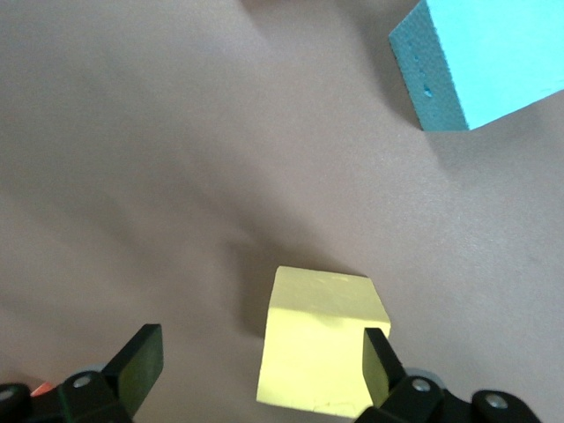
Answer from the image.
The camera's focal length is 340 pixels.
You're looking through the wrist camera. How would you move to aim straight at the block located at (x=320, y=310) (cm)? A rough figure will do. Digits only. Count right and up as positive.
3, 1
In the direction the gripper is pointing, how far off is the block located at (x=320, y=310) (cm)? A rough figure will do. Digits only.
1
